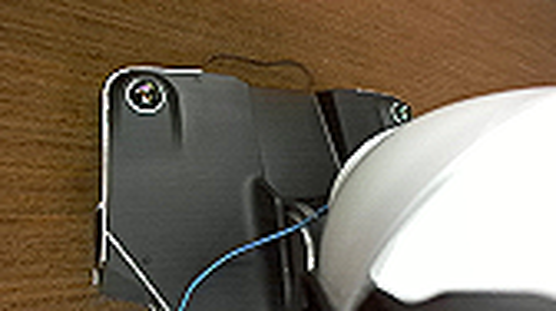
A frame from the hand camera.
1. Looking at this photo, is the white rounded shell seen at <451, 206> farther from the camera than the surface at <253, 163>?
No
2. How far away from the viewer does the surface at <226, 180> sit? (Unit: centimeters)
Roughly 46.5 cm.
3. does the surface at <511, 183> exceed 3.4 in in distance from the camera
Yes
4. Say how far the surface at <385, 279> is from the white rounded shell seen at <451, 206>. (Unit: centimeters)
The distance is about 3.9 cm.
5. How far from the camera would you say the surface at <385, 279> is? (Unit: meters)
The surface at <385, 279> sits about 0.120 m away.
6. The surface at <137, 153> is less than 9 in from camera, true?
No
